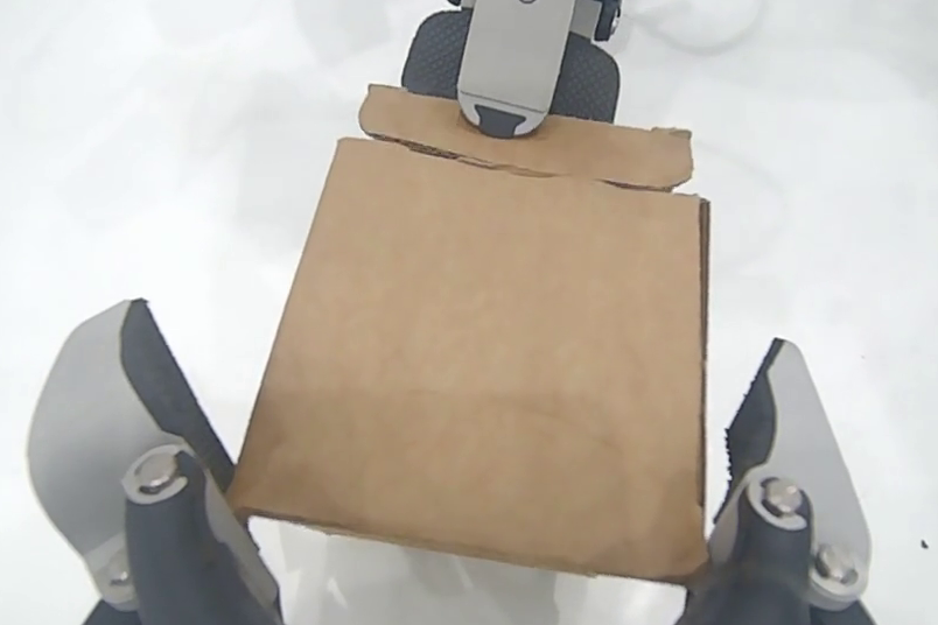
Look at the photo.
At what distance from the camera does the cardboard at pixel (487, 365) appear in millimeters? A rough figure will do. Answer in JSON.
Answer: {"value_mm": 112}
Please work out how wide the cardboard at pixel (487, 365) is. Give it in millimeters. A rough figure will do. Answer in JSON.
Answer: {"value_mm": 86}
